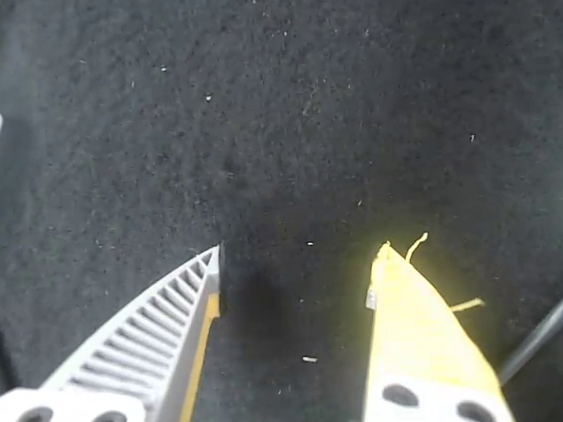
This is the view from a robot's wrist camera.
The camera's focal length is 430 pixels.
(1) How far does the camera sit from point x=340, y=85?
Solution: Approximately 139 millimetres.
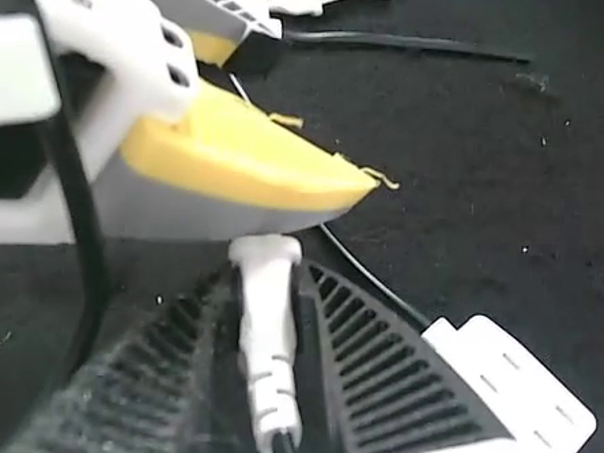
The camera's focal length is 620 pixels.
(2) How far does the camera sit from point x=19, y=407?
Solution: Approximately 186 millimetres.
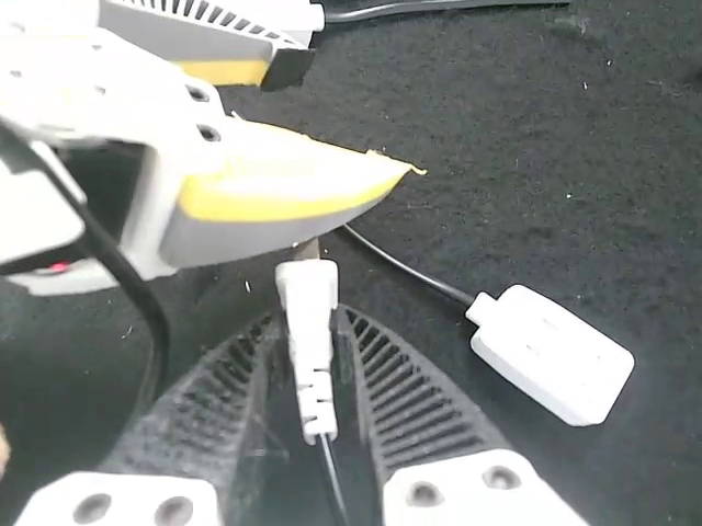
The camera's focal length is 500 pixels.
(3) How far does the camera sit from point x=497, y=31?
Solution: Approximately 250 millimetres.
